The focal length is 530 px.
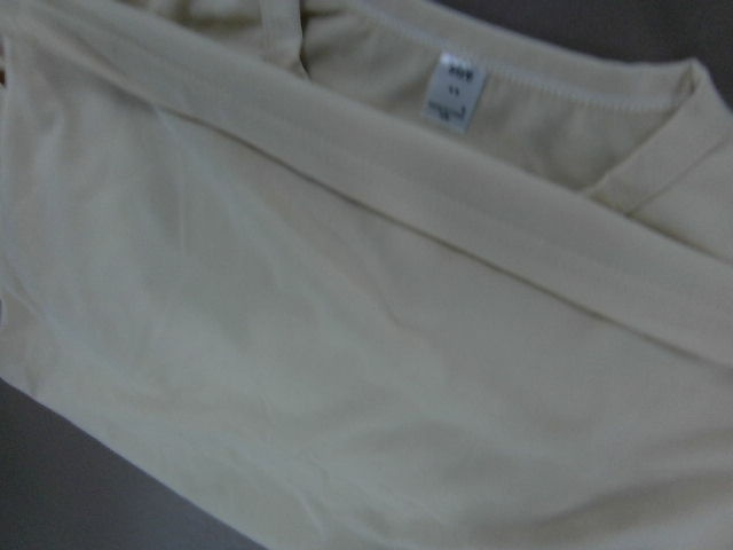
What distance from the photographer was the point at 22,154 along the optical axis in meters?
0.277

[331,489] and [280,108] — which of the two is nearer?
[280,108]

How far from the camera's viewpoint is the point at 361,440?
0.274m

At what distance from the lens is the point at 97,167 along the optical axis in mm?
271

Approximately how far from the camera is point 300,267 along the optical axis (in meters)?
0.258

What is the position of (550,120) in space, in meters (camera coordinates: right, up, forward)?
(0.073, 0.061, 0.212)

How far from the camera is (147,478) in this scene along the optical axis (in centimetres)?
33.6

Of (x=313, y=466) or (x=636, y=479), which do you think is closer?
(x=636, y=479)

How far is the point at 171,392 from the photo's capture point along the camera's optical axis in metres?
0.291

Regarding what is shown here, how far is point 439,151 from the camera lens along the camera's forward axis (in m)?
0.225

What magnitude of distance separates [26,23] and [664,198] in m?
0.306

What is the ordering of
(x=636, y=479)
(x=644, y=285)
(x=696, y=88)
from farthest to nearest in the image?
1. (x=636, y=479)
2. (x=644, y=285)
3. (x=696, y=88)

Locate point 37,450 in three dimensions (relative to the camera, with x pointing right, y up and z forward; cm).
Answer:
(-22.6, -12.1, 36.0)

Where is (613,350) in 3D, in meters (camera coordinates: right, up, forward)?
(0.106, -0.033, 0.229)

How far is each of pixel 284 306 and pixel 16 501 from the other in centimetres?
28.5

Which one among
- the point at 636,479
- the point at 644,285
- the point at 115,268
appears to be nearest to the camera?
the point at 644,285

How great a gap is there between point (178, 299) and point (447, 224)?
149 mm

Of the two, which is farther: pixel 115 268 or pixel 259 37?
pixel 115 268

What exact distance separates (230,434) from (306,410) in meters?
0.051

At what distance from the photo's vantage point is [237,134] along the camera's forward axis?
0.803 ft

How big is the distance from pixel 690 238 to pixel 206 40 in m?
0.221

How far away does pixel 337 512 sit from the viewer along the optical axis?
0.294 metres

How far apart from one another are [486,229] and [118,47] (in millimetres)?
191
